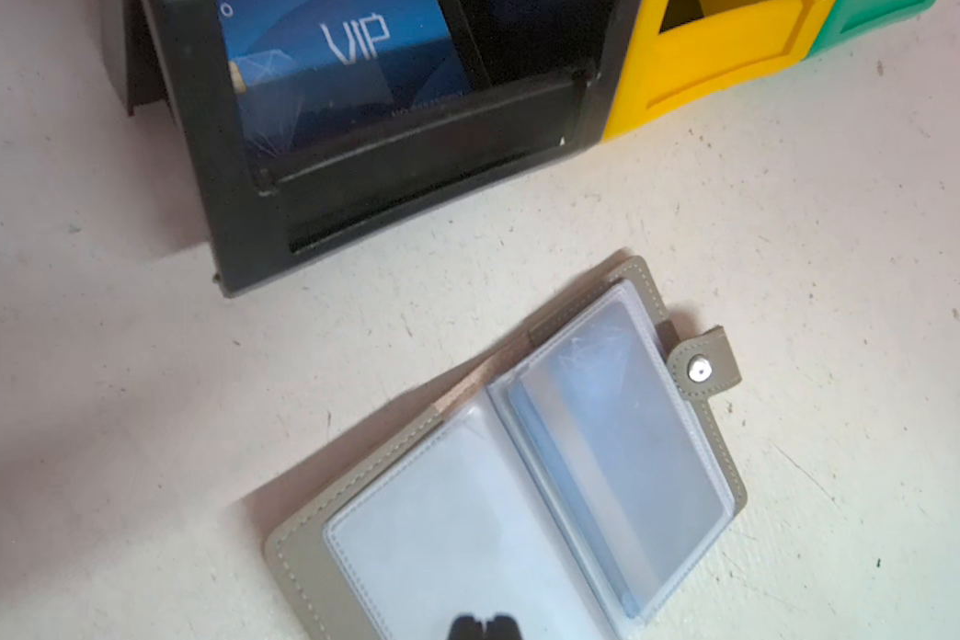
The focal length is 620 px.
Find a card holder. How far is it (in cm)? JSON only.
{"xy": [551, 497], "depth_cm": 19.6}
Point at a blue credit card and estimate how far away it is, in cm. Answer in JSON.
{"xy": [337, 33], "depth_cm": 18.1}
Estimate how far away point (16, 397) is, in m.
0.14
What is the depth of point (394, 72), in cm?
18.9
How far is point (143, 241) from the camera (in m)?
0.16
